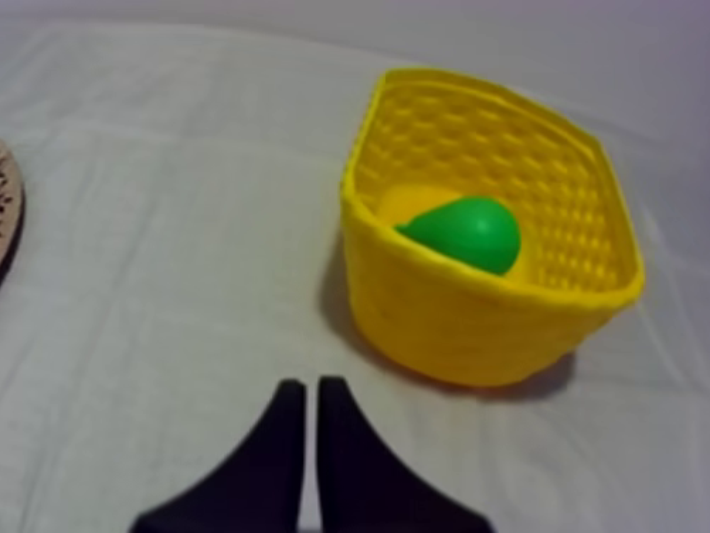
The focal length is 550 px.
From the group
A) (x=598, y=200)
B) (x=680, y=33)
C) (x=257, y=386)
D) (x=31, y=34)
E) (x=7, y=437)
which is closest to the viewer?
(x=7, y=437)

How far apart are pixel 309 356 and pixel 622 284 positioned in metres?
0.184

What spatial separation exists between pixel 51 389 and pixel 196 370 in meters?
0.081

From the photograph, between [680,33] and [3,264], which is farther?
[680,33]

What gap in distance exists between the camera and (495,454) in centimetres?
29.1

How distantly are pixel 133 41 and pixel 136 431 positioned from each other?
1.425 feet

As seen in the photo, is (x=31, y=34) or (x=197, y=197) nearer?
(x=197, y=197)

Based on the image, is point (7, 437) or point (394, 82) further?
point (394, 82)

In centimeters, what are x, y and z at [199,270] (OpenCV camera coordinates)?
(-9.7, 0.2, 33.4)

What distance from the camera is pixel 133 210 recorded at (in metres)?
0.356

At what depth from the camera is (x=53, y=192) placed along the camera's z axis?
0.349m

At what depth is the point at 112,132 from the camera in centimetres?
40.8

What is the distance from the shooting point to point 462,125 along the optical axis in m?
0.410

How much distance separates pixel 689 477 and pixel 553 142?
10.43 inches

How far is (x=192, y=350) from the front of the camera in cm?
29.4

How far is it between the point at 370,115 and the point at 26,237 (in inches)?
9.29

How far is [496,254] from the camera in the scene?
0.316 meters

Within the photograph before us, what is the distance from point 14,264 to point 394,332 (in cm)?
23.8

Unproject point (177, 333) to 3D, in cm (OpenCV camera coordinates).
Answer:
(-10.0, 3.8, 29.9)

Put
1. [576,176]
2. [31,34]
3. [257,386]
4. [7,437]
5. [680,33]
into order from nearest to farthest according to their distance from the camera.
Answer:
[7,437] → [257,386] → [576,176] → [31,34] → [680,33]

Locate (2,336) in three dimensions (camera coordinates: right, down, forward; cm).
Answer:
(-20.0, 4.0, 26.5)

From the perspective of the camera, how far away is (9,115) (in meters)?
0.397

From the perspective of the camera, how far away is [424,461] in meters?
0.278
